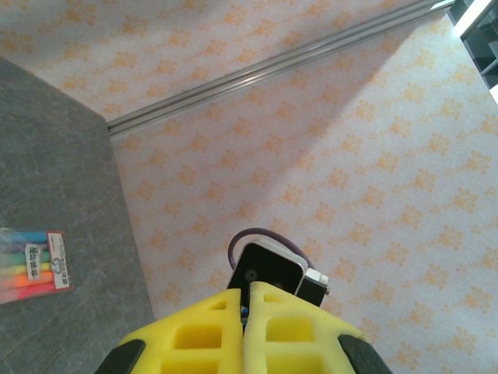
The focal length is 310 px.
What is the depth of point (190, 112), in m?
0.85
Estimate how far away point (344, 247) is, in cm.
74.1
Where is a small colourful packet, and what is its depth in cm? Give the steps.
Pixel: (33, 257)
Endpoints: (36, 231), (36, 296)
Apparent size = 296 - 231 = 65 px
Physical size ≈ 9.3 cm
Depth = focal length * physical size / apparent size = 310 * 9.3 / 65 = 44.4 cm
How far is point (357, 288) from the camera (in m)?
0.72
